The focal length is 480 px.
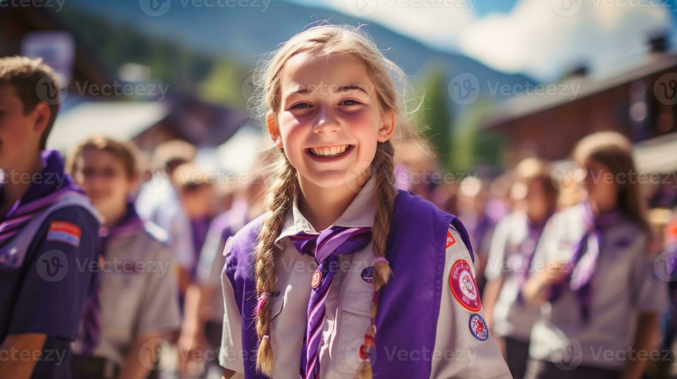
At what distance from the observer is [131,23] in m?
72.6

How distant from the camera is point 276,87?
1.75m

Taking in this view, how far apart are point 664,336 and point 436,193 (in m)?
3.39

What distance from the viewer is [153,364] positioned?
3377 mm

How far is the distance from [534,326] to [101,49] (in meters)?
62.1

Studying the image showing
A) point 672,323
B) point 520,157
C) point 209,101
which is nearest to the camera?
point 672,323

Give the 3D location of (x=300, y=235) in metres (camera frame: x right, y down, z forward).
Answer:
(-0.13, 0.16, 1.62)

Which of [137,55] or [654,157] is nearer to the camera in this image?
[654,157]

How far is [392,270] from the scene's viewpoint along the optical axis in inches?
57.1

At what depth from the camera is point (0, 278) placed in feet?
6.31

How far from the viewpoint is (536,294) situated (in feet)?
11.7

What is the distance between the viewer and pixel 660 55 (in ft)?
66.9

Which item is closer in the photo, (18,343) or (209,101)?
(18,343)

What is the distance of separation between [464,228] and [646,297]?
205 cm

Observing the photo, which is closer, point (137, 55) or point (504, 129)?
point (504, 129)

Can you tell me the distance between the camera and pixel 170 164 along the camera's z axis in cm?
555

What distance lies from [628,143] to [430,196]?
248 cm

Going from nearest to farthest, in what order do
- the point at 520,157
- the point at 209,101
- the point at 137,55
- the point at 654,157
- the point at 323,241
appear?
the point at 323,241 < the point at 654,157 < the point at 520,157 < the point at 209,101 < the point at 137,55

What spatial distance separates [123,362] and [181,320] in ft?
6.17

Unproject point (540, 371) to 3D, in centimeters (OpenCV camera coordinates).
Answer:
(136, 122, 319)

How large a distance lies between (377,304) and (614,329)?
7.61 ft

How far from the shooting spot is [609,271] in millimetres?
3049

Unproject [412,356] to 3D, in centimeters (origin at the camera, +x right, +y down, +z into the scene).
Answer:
(21, 48, 137)
